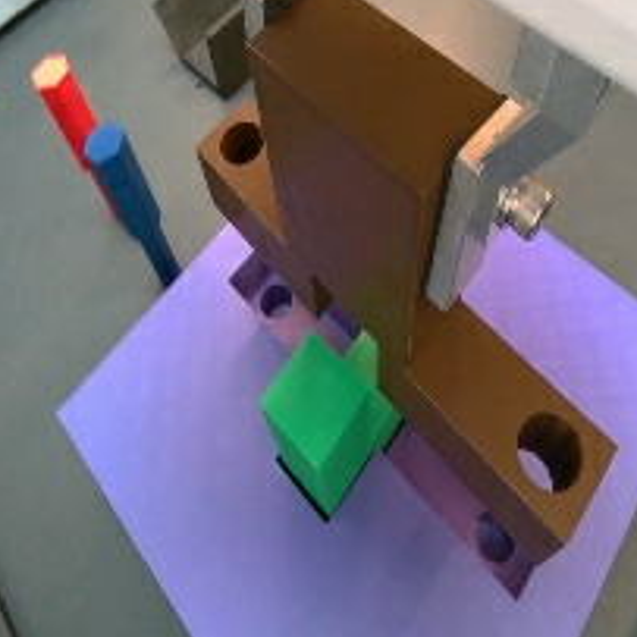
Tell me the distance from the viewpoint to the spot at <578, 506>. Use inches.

Around 6.1 in.

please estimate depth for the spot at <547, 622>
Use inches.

Around 7.8 in.

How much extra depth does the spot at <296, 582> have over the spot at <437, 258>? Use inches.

Around 3.2 in.

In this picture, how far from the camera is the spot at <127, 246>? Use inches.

Around 14.2 in.

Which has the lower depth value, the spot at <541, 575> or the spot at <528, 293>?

The spot at <541, 575>.

